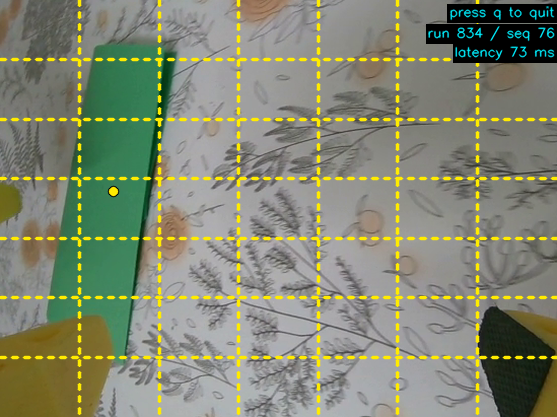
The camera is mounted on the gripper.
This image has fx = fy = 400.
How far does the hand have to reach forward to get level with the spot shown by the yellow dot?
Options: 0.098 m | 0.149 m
0.149 m
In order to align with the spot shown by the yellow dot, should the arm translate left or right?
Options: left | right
left
